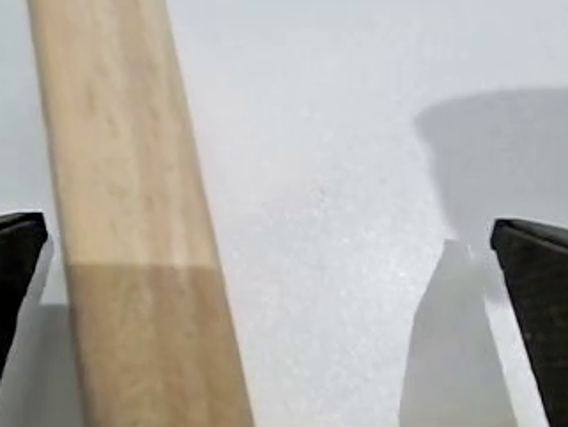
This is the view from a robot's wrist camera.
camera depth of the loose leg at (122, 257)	7.3 centimeters.
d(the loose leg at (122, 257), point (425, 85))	7.5 centimeters.
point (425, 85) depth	11.5 centimeters.
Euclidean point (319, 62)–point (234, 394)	7.2 centimeters.
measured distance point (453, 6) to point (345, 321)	7.3 centimeters.
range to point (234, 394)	7.3 centimeters.
